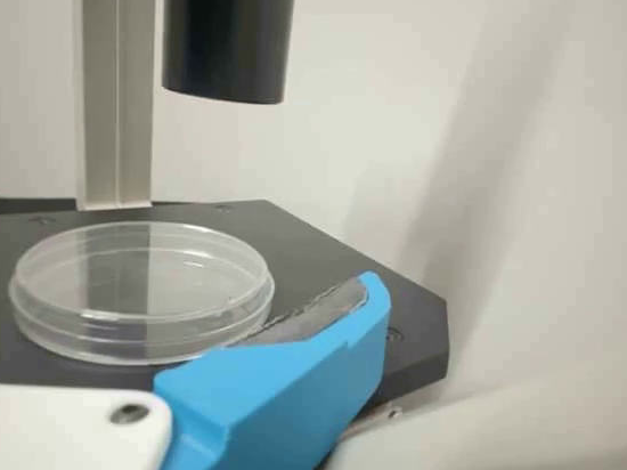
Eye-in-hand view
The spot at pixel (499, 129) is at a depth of 439mm.
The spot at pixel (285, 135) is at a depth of 566mm.
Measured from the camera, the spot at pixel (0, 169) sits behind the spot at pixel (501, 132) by 256mm.
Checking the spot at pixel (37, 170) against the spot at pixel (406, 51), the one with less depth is the spot at pixel (406, 51).
